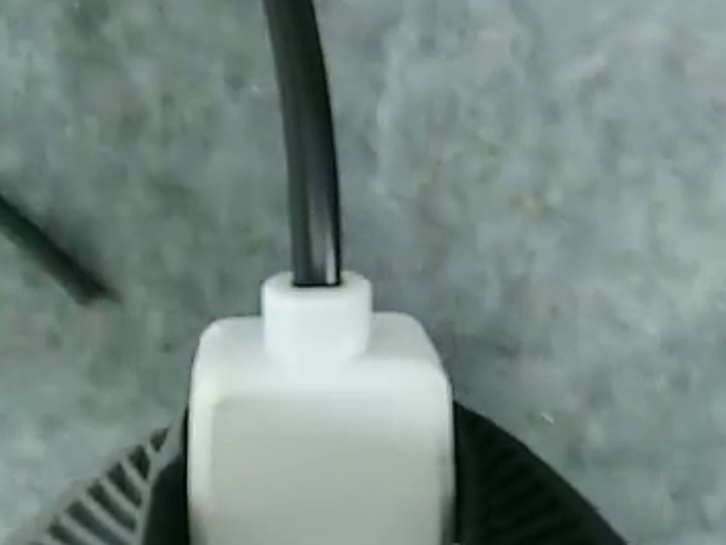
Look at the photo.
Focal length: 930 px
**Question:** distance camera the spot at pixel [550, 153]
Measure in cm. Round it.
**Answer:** 12 centimetres

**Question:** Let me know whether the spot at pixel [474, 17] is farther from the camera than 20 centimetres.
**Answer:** no

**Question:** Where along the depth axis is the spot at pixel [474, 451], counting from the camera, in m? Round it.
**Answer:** 0.11 metres

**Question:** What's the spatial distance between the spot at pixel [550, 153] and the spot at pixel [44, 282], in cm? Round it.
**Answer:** 7 centimetres

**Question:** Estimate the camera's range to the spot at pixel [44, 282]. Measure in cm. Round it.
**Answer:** 13 centimetres

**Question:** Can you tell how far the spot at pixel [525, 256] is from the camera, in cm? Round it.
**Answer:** 12 centimetres

